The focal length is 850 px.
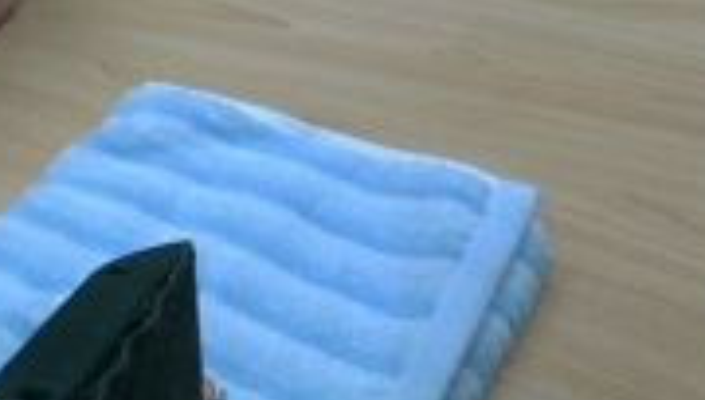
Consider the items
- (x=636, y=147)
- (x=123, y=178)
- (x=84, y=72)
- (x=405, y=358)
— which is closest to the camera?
(x=405, y=358)

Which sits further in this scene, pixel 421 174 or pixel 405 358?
pixel 421 174

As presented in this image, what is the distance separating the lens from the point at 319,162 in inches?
10.39

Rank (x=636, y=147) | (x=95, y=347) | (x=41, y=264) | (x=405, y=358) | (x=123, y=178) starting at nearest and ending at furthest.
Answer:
(x=95, y=347) → (x=405, y=358) → (x=41, y=264) → (x=123, y=178) → (x=636, y=147)

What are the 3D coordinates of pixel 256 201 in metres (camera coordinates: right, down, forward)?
(-0.028, 0.001, 0.254)

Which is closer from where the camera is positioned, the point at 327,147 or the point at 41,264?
the point at 41,264

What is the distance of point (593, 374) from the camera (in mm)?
223

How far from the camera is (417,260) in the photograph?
23.1 centimetres

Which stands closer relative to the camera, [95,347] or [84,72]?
[95,347]

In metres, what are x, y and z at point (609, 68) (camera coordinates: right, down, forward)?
(0.097, -0.049, 0.320)

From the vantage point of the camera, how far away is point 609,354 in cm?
22.7

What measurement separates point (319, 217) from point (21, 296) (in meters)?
0.083

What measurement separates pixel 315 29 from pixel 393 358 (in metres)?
0.176

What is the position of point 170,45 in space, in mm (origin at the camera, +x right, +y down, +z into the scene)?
(-72, -61, 348)

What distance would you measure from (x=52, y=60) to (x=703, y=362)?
263 mm

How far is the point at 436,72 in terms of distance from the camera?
1.060 ft

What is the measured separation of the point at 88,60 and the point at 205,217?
0.124 metres

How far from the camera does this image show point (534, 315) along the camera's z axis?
0.238m

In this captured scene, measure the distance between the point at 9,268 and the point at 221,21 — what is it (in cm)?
15.5

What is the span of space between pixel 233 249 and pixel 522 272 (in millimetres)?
81

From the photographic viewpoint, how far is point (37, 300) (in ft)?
0.746

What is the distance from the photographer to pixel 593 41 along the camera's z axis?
0.333 metres

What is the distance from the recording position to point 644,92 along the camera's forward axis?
308 millimetres
